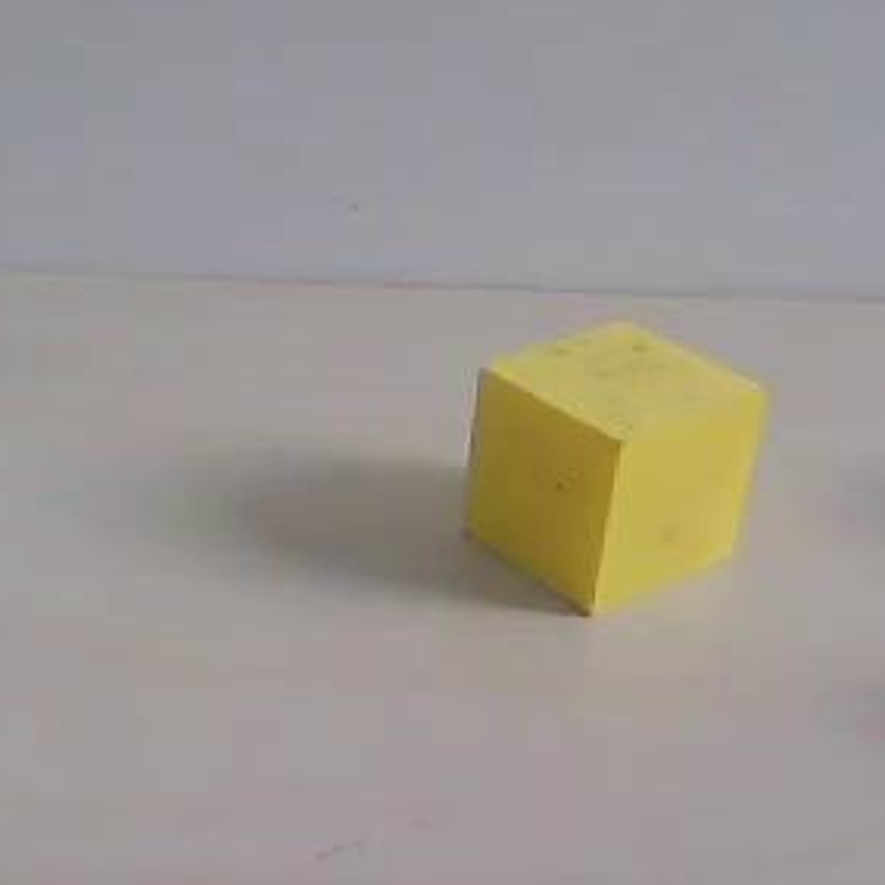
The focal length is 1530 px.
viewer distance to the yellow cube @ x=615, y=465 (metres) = 0.428
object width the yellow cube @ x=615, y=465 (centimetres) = 8.5
